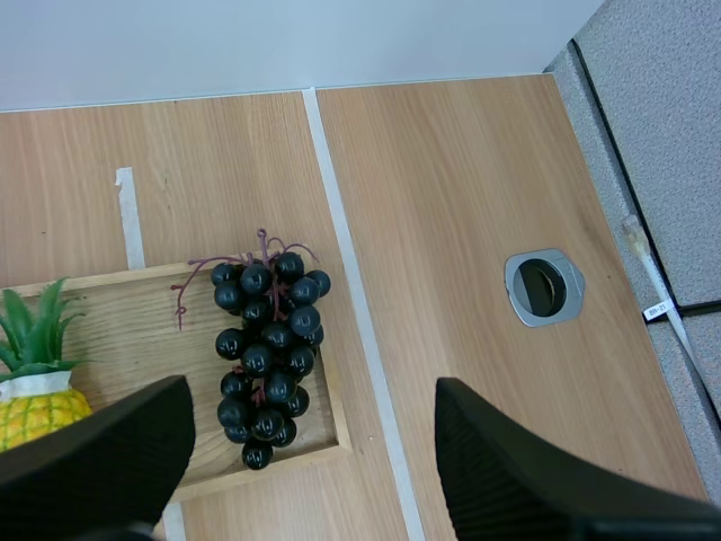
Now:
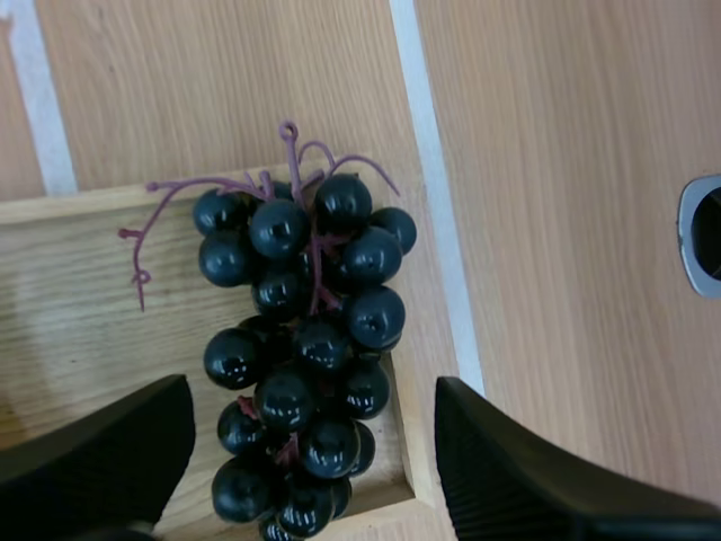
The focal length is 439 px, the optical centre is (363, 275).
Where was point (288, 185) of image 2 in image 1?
[261, 259]
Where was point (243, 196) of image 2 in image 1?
[238, 266]
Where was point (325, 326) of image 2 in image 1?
[278, 324]
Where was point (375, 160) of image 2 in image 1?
[312, 250]
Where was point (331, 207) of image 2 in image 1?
[282, 268]
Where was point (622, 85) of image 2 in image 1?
[458, 204]
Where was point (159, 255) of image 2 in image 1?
[189, 302]
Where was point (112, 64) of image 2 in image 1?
[169, 204]
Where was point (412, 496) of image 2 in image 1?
[337, 444]
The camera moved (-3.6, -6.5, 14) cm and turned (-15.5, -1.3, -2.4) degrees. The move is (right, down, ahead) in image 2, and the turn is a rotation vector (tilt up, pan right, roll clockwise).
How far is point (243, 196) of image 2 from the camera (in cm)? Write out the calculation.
In image 1: (238, 266)
Lens distortion: small
With the camera's turn undone = (238, 266) rotated by (15.5, 1.3, 2.4) degrees = (246, 139)
Parallax in y = 139 − 196 = -57 px
Pixels from centre = 139 − 275 = -136 px
Depth = (focal length × move down − pixels from centre × move ahead) ÷ parallax = (439 × (-6.5) − (-136) × 14) ÷ (-57) = (-2853.5 − (-1904)) ÷ (-57) = -949.5 ÷ (-57) = 16.7 cm
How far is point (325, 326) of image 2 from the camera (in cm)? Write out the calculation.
In image 1: (278, 324)
Lens distortion: small
With the camera's turn undone = (278, 324) rotated by (15.5, 1.3, 2.4) degrees = (288, 201)
Parallax in y = 201 − 326 = -125 px
Pixels from centre = 201 − 275 = -74 px
Depth = (focal length × move down − pixels from centre × move ahead) ÷ parallax = (439 × (-6.5) − (-74) × 14) ÷ (-125) = (-2853.5 − (-1036)) ÷ (-125) = -1817.5 ÷ (-125) = 14.5 cm
